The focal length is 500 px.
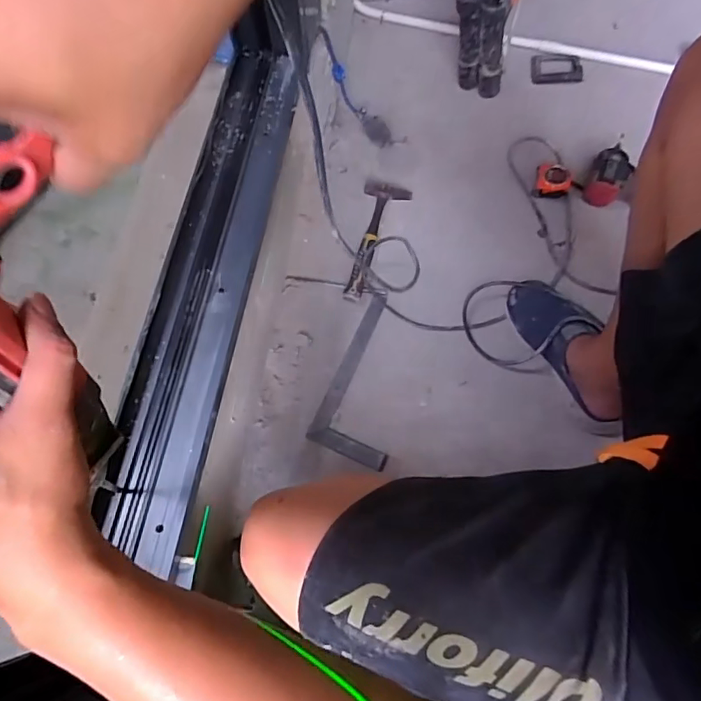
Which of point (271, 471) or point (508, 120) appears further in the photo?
point (508, 120)

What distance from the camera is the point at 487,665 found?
0.44m

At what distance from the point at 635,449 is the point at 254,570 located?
0.39 meters

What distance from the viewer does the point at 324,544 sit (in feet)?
1.58

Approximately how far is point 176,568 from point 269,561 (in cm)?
12.4

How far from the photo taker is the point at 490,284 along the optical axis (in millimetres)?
888

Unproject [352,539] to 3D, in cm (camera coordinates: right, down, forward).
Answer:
(0.2, 17.6, 47.4)

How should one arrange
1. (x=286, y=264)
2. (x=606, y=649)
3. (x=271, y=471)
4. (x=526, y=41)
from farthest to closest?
(x=526, y=41), (x=286, y=264), (x=271, y=471), (x=606, y=649)

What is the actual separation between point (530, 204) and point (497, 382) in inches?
14.08

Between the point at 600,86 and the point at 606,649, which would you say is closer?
the point at 606,649

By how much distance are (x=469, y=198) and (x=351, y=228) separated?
0.769ft

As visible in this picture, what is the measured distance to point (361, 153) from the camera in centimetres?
98.8

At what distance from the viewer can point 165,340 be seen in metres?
0.63

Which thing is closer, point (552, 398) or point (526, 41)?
point (552, 398)

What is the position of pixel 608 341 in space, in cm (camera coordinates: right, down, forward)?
(37.5, -1.4, 74.3)

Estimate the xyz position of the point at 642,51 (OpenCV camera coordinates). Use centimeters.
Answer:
(62.5, -64.0, 108.0)

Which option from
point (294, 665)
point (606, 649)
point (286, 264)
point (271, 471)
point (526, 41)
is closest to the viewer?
point (294, 665)

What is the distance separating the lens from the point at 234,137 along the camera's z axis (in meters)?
0.72

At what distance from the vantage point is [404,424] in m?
0.84

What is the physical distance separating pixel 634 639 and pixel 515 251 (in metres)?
0.66

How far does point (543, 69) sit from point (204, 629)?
1153mm

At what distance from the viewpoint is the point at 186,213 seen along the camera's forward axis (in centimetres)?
66.9

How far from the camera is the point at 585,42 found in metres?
1.05
